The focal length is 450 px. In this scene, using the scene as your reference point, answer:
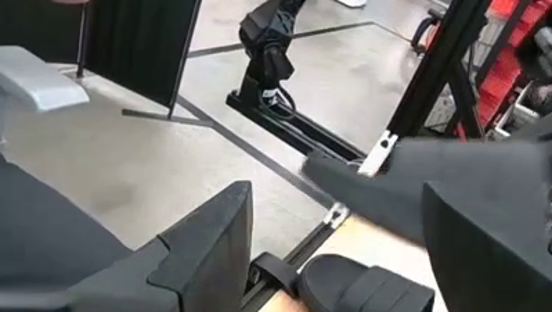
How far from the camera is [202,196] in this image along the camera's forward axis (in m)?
1.844

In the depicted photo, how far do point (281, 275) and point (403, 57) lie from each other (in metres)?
4.113

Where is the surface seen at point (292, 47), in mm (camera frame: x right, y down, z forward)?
(135, -855, 3520)

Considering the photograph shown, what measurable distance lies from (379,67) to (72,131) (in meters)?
2.635

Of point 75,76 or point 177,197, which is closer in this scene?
point 177,197

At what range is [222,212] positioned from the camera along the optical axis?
3.45 inches

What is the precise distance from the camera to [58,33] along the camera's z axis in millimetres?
2122

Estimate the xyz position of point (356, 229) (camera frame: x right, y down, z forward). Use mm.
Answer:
(105, 94, 593)

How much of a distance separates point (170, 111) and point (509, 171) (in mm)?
2136

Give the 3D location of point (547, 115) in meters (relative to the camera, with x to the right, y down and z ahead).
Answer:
(0.162, -0.024, 0.261)

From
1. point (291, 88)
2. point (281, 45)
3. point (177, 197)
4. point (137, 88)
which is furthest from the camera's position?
point (291, 88)

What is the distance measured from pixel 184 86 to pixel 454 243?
255.3 cm

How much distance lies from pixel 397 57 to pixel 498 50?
188.8cm

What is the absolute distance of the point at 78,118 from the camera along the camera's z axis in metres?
2.005

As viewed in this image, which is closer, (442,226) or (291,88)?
(442,226)

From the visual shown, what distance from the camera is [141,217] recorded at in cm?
165.3

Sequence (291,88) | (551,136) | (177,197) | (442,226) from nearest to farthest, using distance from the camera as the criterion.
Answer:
(442,226)
(551,136)
(177,197)
(291,88)

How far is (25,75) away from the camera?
2.704 feet

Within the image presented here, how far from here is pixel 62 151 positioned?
5.899 ft

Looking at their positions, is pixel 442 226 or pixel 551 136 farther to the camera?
pixel 551 136

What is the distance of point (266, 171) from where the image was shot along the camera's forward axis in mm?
2113

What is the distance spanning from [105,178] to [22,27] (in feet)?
2.915

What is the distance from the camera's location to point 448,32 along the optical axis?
532mm
